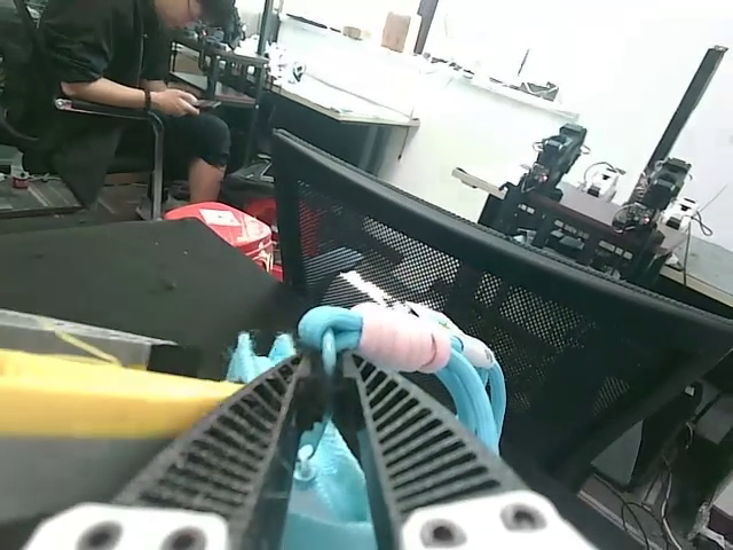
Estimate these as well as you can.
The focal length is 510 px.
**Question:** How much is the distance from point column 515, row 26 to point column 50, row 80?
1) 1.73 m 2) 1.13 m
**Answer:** 1) 1.73 m

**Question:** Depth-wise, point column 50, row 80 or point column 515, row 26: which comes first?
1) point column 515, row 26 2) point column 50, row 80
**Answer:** 2) point column 50, row 80

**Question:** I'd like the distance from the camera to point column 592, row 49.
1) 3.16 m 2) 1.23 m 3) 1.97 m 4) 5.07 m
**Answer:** 3) 1.97 m

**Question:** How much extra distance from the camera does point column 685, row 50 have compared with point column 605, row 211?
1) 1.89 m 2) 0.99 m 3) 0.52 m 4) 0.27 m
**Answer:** 3) 0.52 m

